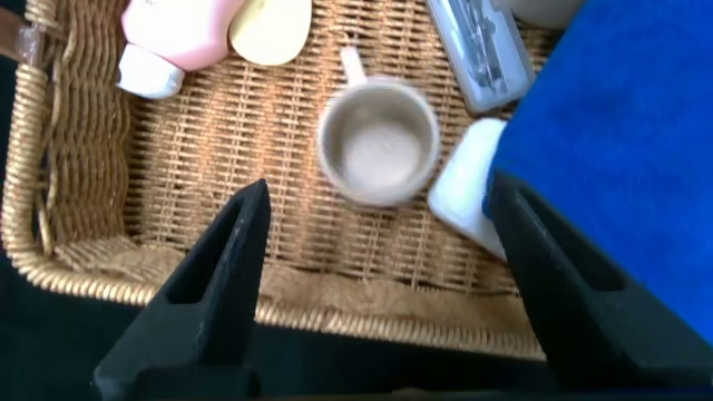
Operator: Measure the width of the small cream cup from the image.
Robot: Roughly 6.4 centimeters.
Operator: How far into the scene is the cloth, counting from the camera?
Robot: Roughly 14.0 centimeters.
Operator: what is distance of the small cream cup to the camera
Robot: Roughly 20.0 centimeters.
